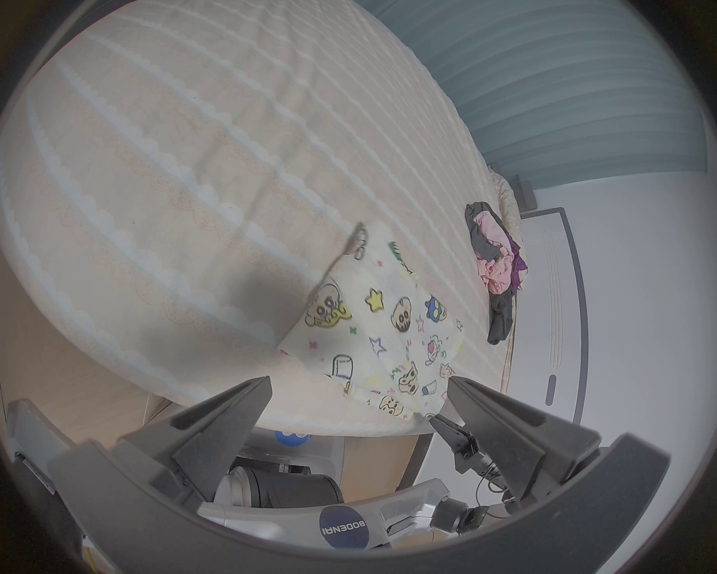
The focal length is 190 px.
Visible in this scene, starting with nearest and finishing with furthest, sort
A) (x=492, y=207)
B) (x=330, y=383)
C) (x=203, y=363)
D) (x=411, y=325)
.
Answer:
(x=203, y=363) < (x=330, y=383) < (x=411, y=325) < (x=492, y=207)

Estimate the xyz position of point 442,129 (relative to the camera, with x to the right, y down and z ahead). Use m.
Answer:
(0.298, -0.554, 0.530)

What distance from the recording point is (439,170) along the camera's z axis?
44.3cm

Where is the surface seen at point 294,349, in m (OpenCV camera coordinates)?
(-0.057, 0.056, 0.167)

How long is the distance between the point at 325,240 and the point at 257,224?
7.8cm

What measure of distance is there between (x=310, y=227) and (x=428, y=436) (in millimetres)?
1407

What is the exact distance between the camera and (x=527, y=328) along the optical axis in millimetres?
879

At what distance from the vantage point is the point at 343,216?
0.24 m

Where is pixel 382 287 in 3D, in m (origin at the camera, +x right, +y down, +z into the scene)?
(0.027, 0.001, 0.207)

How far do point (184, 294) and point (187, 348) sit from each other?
45 mm

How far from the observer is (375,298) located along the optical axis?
200 millimetres

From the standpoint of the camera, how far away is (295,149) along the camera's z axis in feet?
0.65

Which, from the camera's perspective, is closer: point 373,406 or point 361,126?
point 373,406

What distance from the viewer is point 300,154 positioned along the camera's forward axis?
200mm

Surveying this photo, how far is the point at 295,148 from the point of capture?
0.644ft

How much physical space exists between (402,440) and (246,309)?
1.29 metres

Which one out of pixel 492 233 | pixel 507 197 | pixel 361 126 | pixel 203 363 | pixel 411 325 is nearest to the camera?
pixel 203 363

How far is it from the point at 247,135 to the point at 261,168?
47mm

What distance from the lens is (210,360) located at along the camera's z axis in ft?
0.45

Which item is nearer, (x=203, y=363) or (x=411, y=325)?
(x=203, y=363)

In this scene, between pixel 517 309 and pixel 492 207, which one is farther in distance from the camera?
pixel 517 309

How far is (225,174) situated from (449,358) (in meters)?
0.42

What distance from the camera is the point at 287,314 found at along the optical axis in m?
0.18
